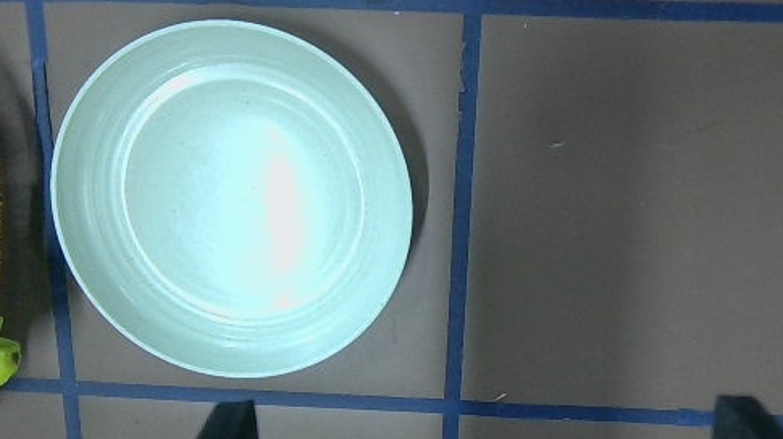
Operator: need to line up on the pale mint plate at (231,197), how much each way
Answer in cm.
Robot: left by 12.9 cm; up by 0.2 cm
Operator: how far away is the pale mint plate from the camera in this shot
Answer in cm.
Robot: 42.3 cm
